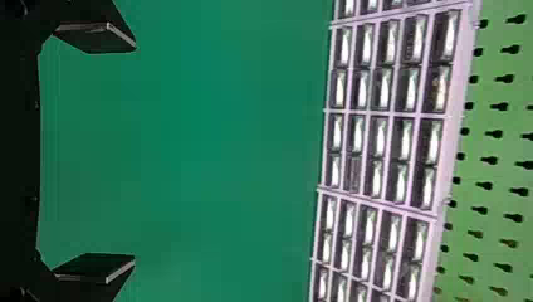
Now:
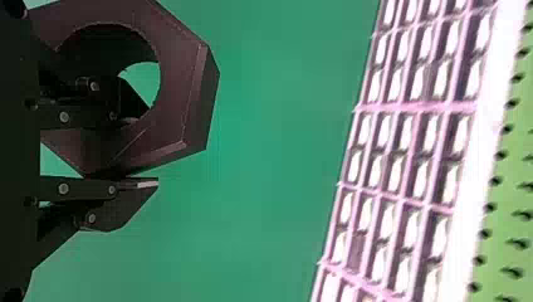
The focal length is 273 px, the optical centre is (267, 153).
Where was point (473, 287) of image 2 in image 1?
[456, 180]
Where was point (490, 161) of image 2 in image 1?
[470, 60]
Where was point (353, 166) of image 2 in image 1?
[339, 89]
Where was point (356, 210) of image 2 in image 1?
[347, 134]
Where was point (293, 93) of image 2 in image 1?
[268, 16]
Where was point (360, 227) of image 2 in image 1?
[354, 147]
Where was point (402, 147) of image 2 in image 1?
[389, 60]
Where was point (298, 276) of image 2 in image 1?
[301, 206]
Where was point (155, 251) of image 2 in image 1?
[159, 218]
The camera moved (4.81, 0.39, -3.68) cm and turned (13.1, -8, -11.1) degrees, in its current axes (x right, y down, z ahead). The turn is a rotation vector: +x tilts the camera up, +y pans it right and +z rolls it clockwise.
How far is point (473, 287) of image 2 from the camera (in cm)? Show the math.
Match in image 1: (456, 180)
Lens distortion: small
Without the rotation = (456, 180) rotated by (-13.1, 8, 11.1) degrees = (518, 301)
Parallax in x = 518 − 473 = 45 px
Pixels from centre = 518 − 267 = 251 px
Depth = (focal length × move right − pixels from centre × move ahead) / parallax = (273 × 4.81 − 251 × (-3.68)) / 45 = (1313.13 − (-923.68)) / 45 = 2236.81 / 45 = 49.7 cm
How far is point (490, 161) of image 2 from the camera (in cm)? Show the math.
Match in image 1: (470, 60)
Lens distortion: small
Without the rotation = (470, 60) rotated by (-13.1, 8, 11.1) degrees = (537, 166)
Parallax in x = 537 − 490 = 47 px
Pixels from centre = 537 − 267 = 270 px
Depth = (focal length × move right − pixels from centre × move ahead) / parallax = (273 × 4.81 − 270 × (-3.68)) / 47 = (1313.13 − (-993.6)) / 47 = 2306.73 / 47 = 49.1 cm
